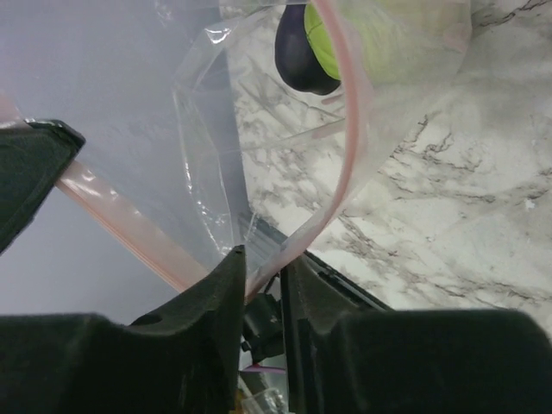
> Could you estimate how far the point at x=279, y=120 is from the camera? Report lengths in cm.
49.6 centimeters
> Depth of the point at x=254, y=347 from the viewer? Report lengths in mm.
452 millimeters
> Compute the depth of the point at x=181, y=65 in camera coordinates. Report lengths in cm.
63.2 centimeters
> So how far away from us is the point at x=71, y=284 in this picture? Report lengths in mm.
610 millimeters
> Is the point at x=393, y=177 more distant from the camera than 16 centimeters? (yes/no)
yes
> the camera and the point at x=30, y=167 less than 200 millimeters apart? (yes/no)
yes
